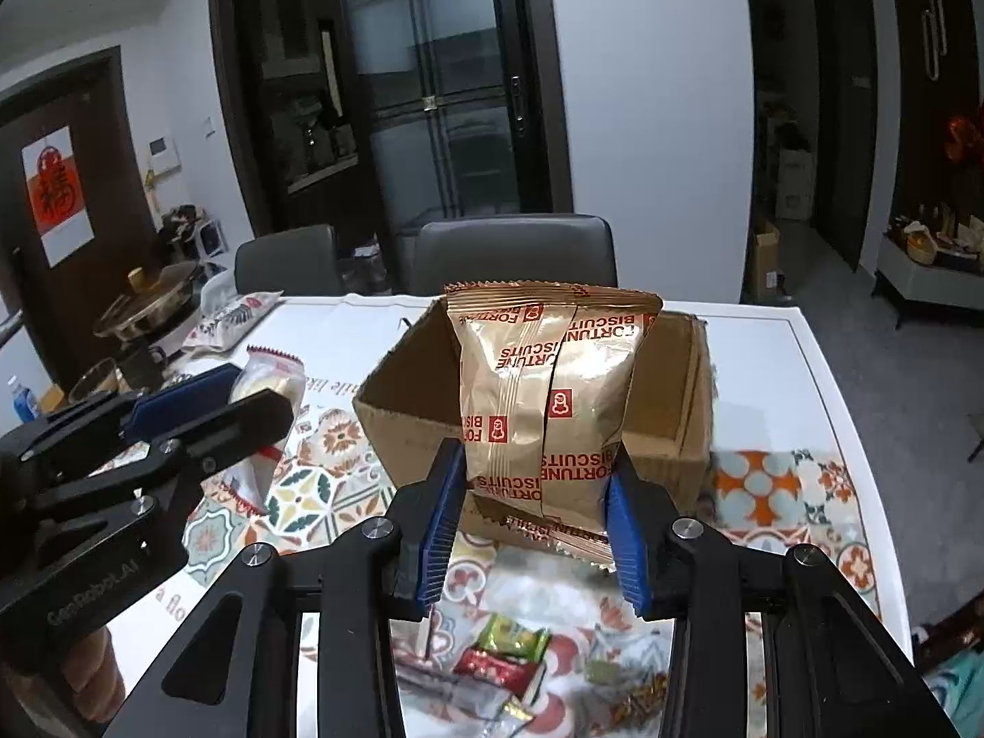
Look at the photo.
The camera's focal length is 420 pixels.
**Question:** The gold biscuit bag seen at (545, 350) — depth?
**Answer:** roughly 10.6 centimetres

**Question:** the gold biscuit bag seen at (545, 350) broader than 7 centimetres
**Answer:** no

